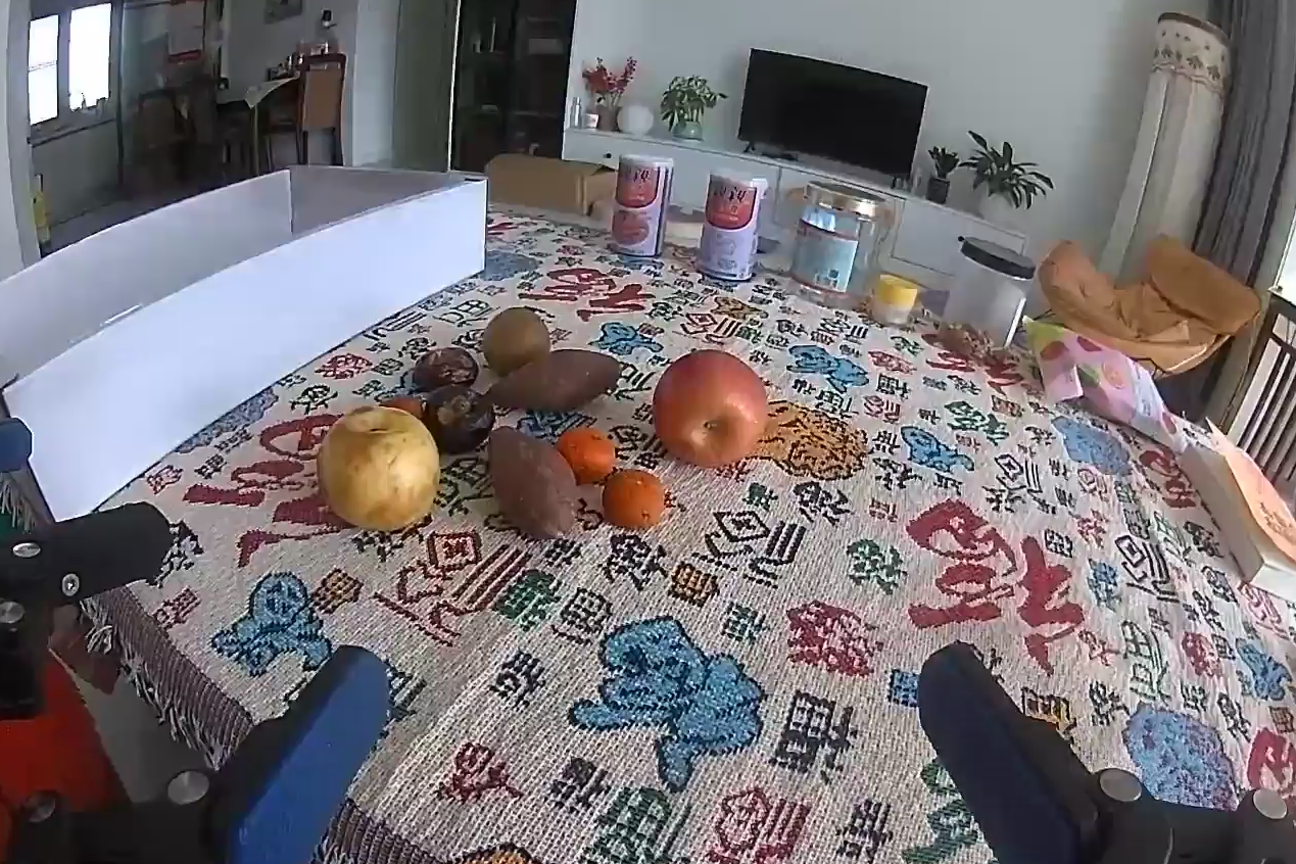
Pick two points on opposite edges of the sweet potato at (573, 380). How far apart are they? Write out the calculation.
Real span ≈ 7.7 cm
Edges: (498, 380), (617, 380)
Span in the image = 617 − 498 = 119 px
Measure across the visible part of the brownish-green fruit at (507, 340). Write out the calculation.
Real span ≈ 4.7 cm
Edges: (483, 353), (543, 322)
Span in the image = √((543 − 483)² + (353 − 322)²) = 68 px
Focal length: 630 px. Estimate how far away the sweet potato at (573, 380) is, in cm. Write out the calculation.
Distance from the camera = focal length × real span / span in the image = 630 × 7.7 / 119 = 40.8 cm
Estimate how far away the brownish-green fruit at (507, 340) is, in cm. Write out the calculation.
Distance from the camera = focal length × real span / span in the image = 630 × 4.7 / 68 = 43.5 cm
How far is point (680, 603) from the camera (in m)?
0.285
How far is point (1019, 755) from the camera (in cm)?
7.0
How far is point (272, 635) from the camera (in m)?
0.234
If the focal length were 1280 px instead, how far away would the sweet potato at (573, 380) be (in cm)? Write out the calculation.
Distance from the camera = focal length × real span / span in the image = 1280 × 7.7 / 119 = 82.8 cm
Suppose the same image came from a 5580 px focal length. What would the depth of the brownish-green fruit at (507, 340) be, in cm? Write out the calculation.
Distance from the camera = focal length × real span / span in the image = 5580 × 4.7 / 68 = 385.7 cm
